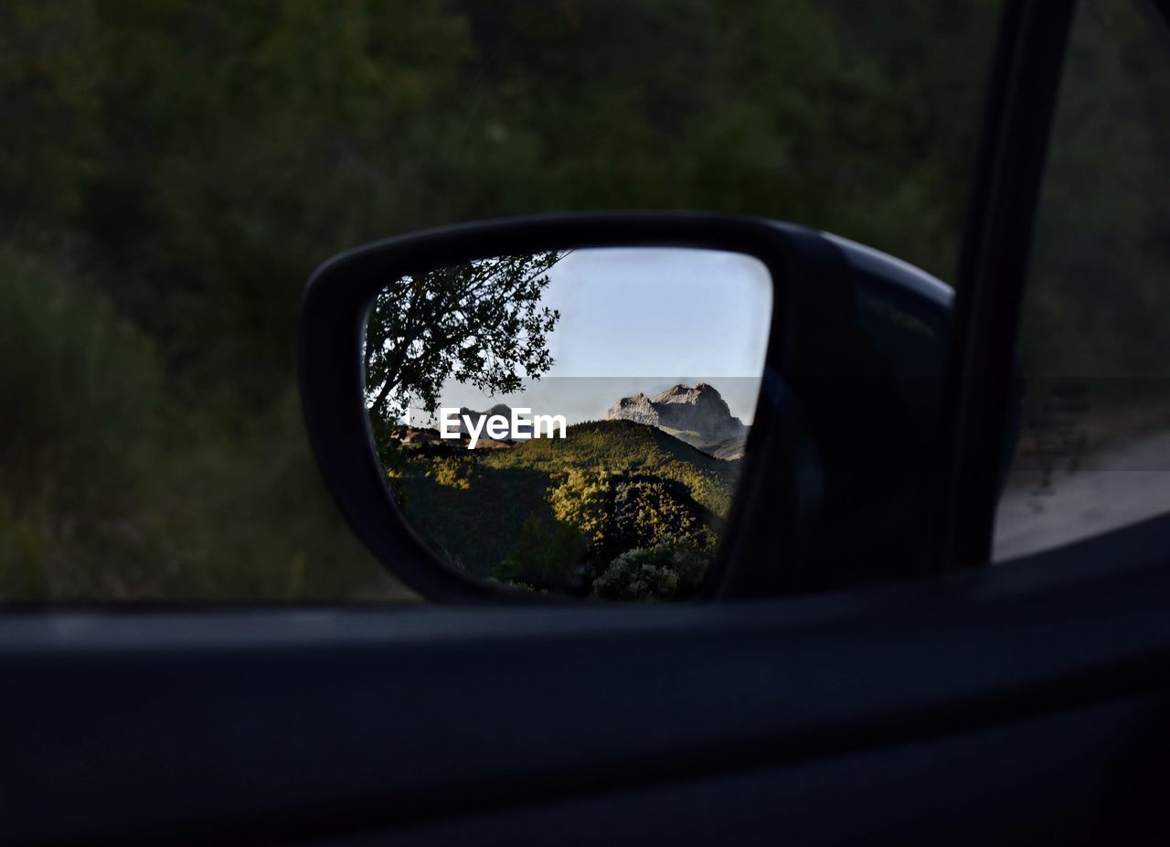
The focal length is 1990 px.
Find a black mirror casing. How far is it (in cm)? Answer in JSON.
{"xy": [776, 437], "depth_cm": 65.6}
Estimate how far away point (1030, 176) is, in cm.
67.5
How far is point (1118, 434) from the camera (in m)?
0.64
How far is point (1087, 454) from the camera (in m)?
0.64
